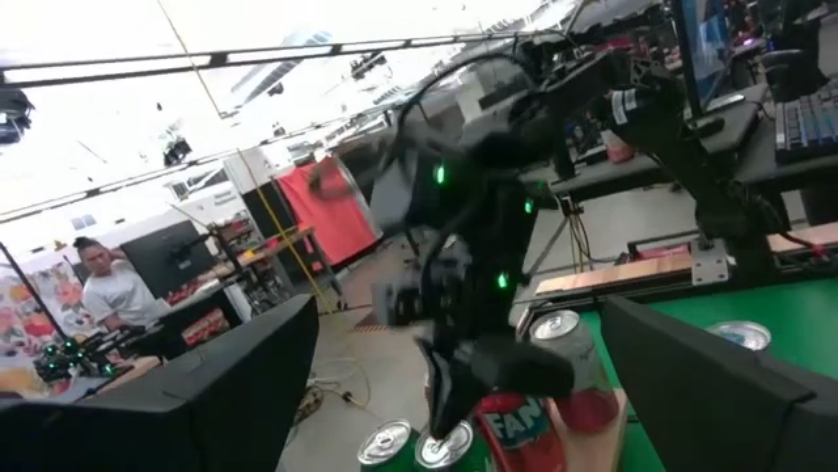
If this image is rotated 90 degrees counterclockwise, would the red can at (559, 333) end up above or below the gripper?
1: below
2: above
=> 2
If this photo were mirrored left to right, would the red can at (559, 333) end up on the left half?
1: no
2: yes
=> 2
